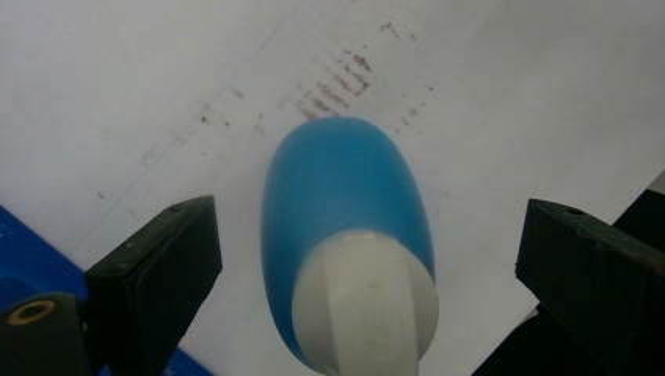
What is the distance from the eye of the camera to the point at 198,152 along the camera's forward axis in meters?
0.252

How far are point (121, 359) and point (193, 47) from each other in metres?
0.236

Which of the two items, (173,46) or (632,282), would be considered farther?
(173,46)

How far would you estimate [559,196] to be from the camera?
0.900 ft

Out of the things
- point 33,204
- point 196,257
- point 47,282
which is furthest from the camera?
point 33,204

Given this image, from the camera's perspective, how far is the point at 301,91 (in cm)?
25.5

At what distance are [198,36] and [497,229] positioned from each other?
0.273 metres

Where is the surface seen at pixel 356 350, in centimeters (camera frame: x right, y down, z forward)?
(0.4, 2.8, 5.9)

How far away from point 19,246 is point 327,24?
26.3 centimetres

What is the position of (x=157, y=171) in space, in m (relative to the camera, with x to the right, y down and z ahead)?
(-0.130, -0.013, 0.251)

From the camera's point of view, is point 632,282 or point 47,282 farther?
point 47,282

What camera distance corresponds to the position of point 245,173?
255mm

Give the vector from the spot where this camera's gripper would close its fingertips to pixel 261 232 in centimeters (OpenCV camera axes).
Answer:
(-6.4, 2.6, 14.3)

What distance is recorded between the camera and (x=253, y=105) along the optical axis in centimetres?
25.3

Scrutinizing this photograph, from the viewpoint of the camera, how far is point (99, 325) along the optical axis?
6.2 centimetres

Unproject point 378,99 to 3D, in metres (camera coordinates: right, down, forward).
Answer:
(0.035, -0.068, 0.259)

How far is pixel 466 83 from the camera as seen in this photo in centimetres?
26.3

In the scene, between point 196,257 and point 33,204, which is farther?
point 33,204

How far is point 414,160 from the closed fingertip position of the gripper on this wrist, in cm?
16.3

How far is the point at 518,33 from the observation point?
0.264 meters

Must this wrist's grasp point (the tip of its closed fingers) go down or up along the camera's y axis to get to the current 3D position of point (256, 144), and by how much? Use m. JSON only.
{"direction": "up", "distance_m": 0.040}

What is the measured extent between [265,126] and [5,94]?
0.184m

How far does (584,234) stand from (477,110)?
21.1 centimetres

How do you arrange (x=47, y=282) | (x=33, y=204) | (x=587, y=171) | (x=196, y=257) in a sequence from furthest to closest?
(x=587, y=171) → (x=33, y=204) → (x=47, y=282) → (x=196, y=257)

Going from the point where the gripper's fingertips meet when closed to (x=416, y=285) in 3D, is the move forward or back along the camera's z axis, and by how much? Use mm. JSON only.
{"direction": "back", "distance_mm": 42}

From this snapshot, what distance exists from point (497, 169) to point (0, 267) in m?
0.343

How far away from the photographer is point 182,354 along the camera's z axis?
0.258 m
